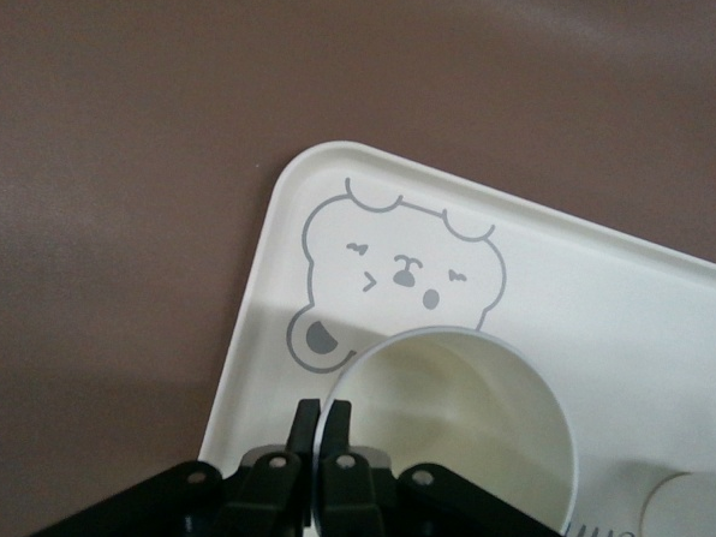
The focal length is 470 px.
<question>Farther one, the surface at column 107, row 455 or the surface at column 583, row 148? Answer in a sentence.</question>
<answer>Comparing the surface at column 583, row 148 and the surface at column 107, row 455, the more distant object is the surface at column 583, row 148.</answer>
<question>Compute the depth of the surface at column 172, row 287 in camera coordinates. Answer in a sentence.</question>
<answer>Seen from the camera, the surface at column 172, row 287 lies at a depth of 0.202 meters.</answer>
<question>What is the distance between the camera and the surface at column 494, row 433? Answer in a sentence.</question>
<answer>In this image, the depth of the surface at column 494, row 433 is roughly 0.186 meters.</answer>
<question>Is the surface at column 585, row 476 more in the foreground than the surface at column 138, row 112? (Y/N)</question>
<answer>N</answer>
